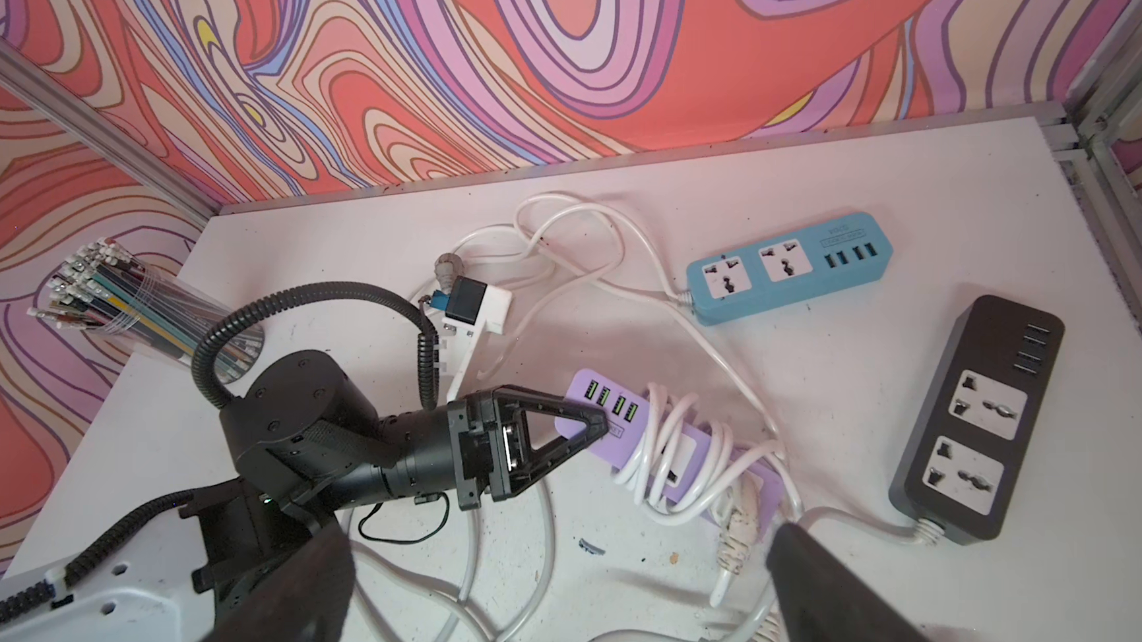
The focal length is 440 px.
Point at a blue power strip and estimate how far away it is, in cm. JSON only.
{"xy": [832, 256], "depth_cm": 38.0}
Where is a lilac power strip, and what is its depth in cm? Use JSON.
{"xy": [599, 391], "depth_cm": 33.4}
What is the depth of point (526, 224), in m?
0.547
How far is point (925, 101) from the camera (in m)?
0.452
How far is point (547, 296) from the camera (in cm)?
48.4
